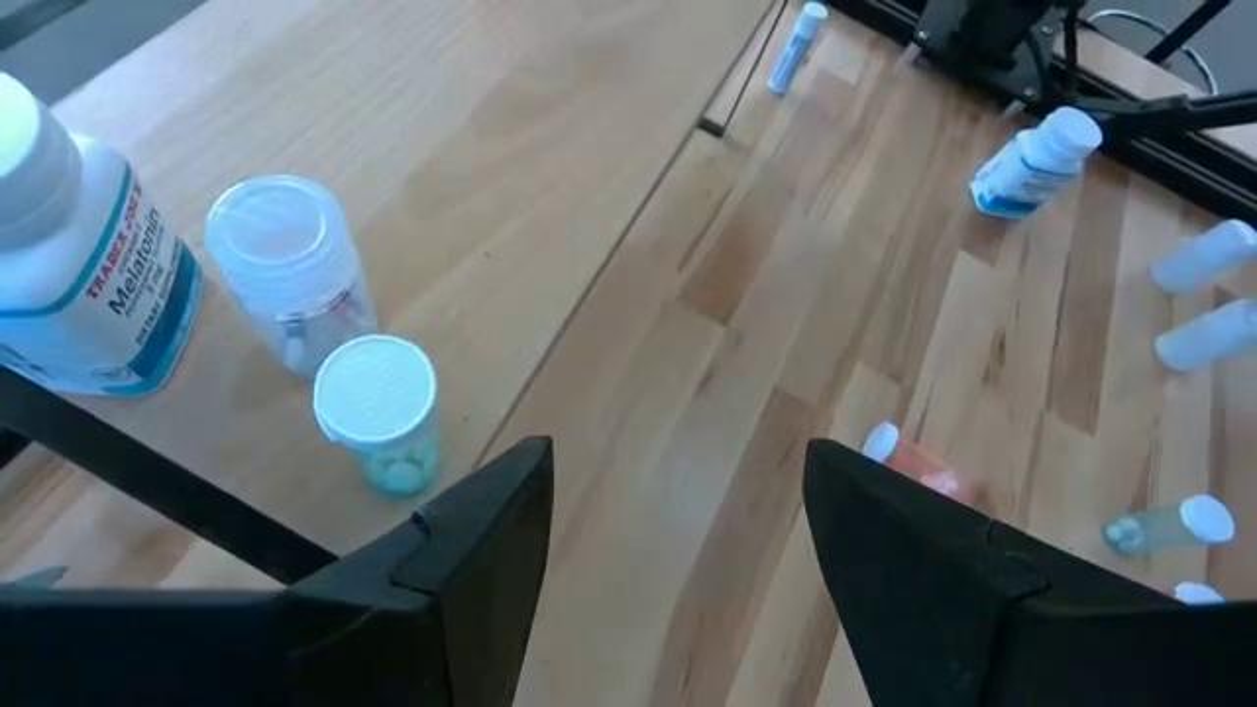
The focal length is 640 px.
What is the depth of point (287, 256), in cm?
15.6
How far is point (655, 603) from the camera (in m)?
0.334
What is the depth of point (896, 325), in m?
0.447
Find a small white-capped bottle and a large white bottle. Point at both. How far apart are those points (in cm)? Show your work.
Small white-capped bottle: at (378, 401), depth ≈ 14.1 cm
Large white bottle: at (79, 258), depth ≈ 14.4 cm
Gap in the image plane ≈ 7.8 cm
Depth gap = 14.4 - 14.1 = 0.3 cm
Total distance = sqrt(gap in the image plane^2 + depth gap^2) = sqrt(7.8^2 + 0.3^2) = 7.8 cm
